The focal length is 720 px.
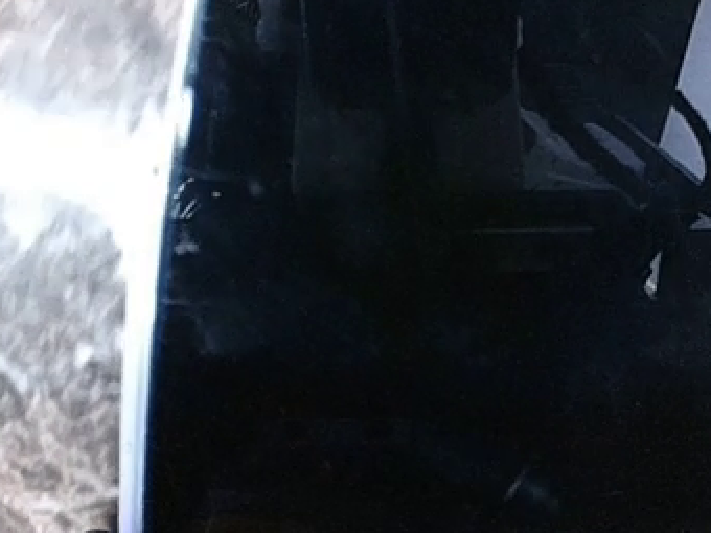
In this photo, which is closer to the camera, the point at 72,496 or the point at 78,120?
the point at 78,120

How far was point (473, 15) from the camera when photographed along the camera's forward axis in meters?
0.065

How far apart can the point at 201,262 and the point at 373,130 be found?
0.023 meters

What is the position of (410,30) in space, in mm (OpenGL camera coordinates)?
(5, 23, -66)

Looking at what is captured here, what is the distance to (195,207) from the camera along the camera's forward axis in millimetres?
74

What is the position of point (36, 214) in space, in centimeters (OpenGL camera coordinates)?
(-3.9, 0.6, -8.1)

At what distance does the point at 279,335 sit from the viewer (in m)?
0.078

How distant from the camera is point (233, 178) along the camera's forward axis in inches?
2.87

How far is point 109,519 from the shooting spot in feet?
0.329

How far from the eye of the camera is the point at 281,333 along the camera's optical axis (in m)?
0.078

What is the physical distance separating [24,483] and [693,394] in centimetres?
9.5

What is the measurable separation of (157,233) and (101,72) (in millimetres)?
19

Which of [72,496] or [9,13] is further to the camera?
[72,496]

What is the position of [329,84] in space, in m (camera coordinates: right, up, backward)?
(-0.003, 0.018, -0.068)

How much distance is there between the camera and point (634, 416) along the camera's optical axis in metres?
0.077

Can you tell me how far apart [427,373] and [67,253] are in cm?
4.5

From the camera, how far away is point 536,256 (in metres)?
0.072

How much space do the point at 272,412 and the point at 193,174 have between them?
29 mm

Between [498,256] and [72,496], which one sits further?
[72,496]

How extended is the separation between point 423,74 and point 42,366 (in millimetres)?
63

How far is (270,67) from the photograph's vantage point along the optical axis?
0.068m
